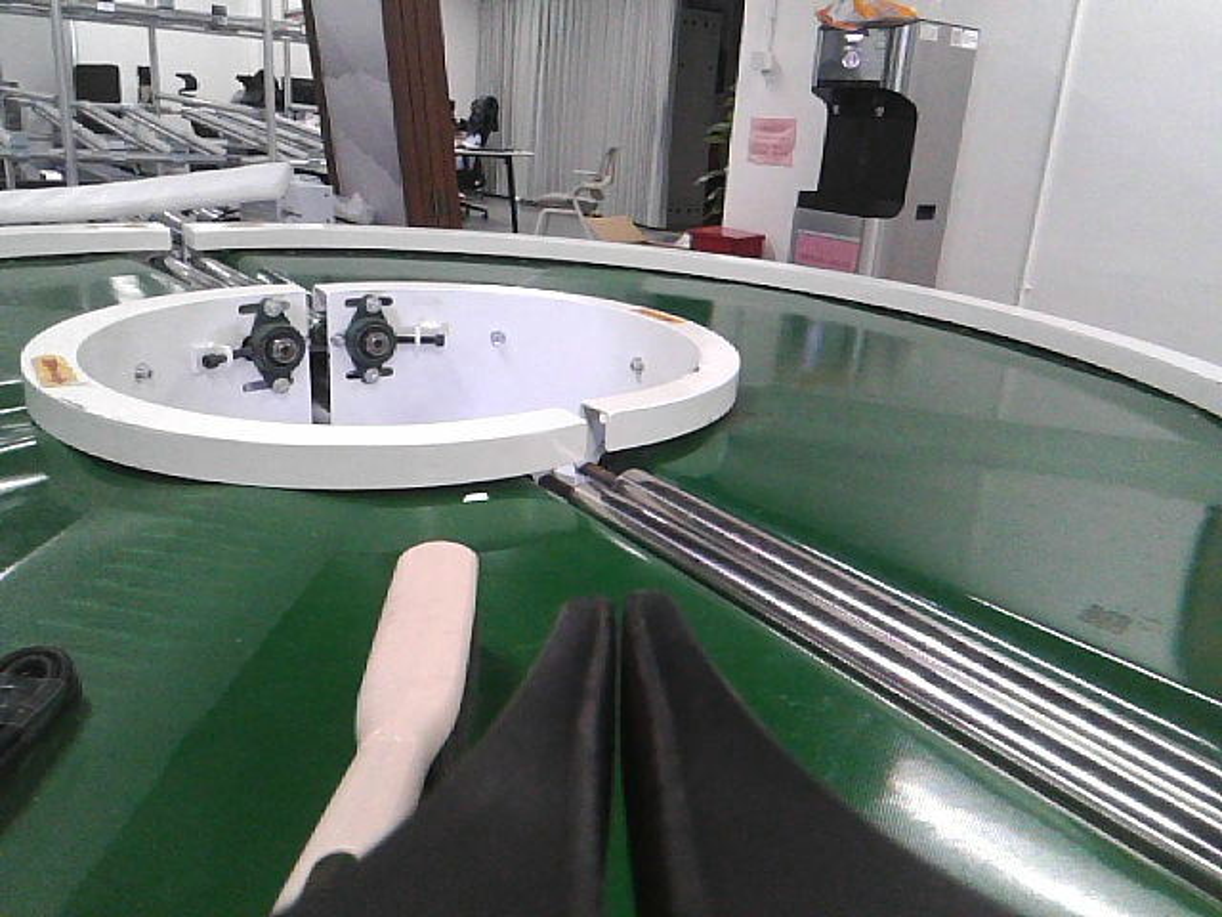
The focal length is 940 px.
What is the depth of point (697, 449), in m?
0.779
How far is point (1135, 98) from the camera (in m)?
2.956
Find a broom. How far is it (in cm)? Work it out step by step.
Position in the image: (411, 669)
Edge pixels: (356, 722), (439, 751)
Span in the image = sqrt((439 - 356)^2 + (751 - 722)^2) = 88 px
Actual span: about 3.0 cm
Depth = focal length * actual span / span in the image = 940 * 3.0 / 88 = 32.0 cm
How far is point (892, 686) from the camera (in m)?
0.456
